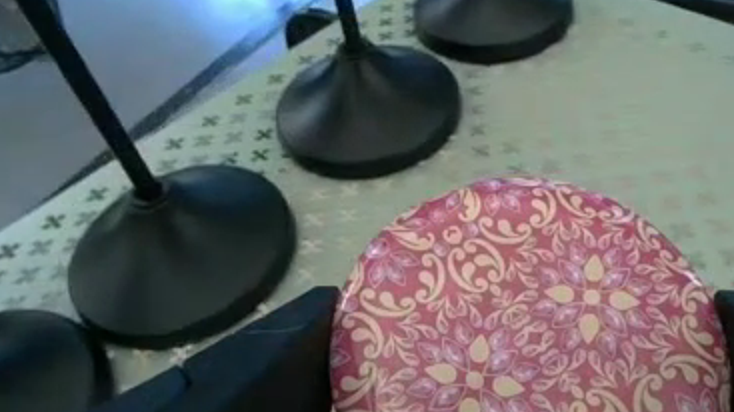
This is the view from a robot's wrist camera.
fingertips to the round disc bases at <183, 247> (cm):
11.5
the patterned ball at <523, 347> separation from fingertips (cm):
1.3
